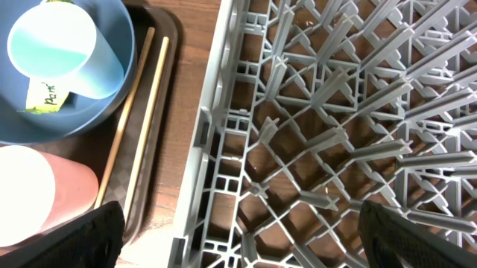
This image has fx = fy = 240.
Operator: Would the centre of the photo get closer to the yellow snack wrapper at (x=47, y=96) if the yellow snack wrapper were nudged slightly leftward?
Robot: No.
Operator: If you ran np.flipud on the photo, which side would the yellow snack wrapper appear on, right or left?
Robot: Left.
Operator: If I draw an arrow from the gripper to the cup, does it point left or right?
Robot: Left.
